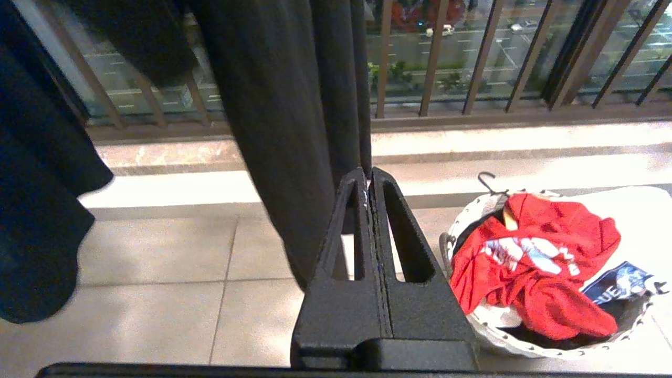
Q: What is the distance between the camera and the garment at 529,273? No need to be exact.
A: 61 cm.
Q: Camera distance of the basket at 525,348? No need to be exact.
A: 60 cm.
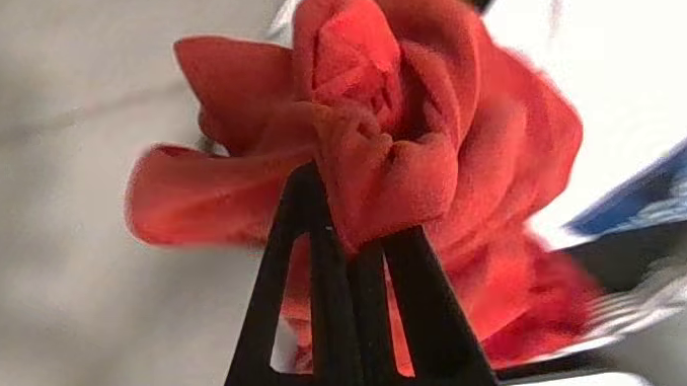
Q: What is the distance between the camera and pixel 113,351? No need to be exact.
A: 83 cm.
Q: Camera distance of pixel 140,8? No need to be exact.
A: 81 cm.
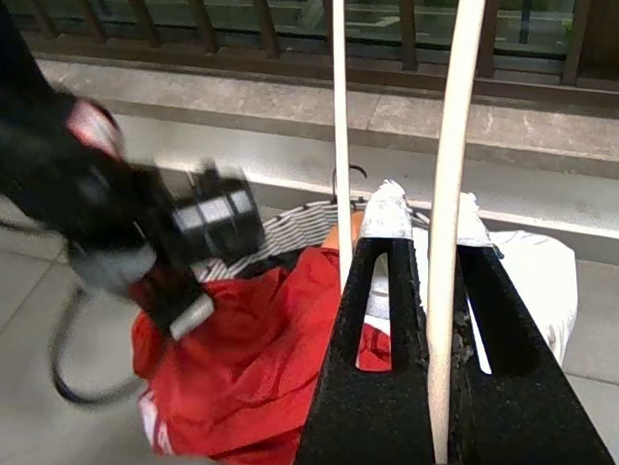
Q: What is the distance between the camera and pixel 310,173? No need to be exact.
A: 108 cm.
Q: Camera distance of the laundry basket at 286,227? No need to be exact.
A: 75 cm.
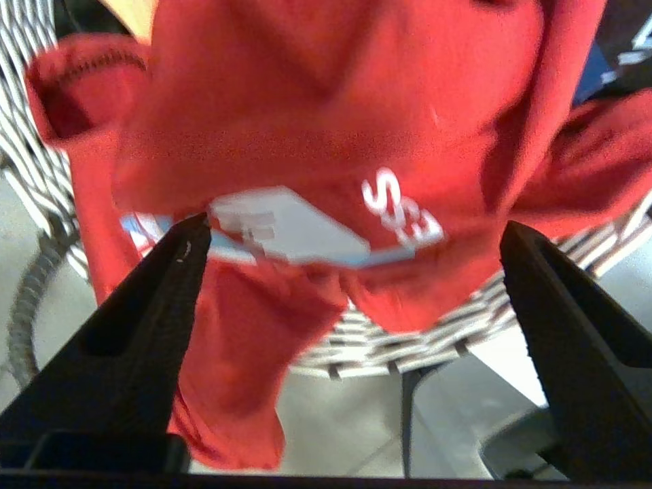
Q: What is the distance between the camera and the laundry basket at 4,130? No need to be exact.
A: 23 cm.
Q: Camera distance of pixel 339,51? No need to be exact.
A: 12 cm.
